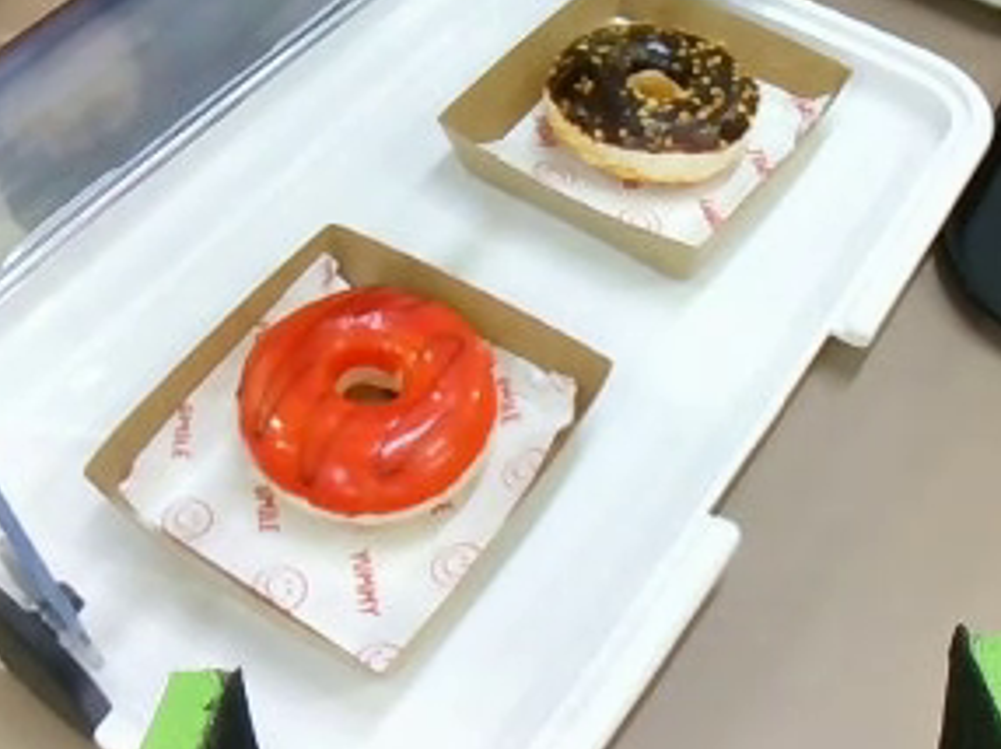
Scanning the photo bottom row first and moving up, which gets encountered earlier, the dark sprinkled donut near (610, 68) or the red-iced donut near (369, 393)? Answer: the red-iced donut
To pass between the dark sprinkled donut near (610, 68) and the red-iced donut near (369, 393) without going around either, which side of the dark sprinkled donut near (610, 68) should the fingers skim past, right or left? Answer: left
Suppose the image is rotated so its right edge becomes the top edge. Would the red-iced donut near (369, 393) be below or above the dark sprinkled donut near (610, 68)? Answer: below
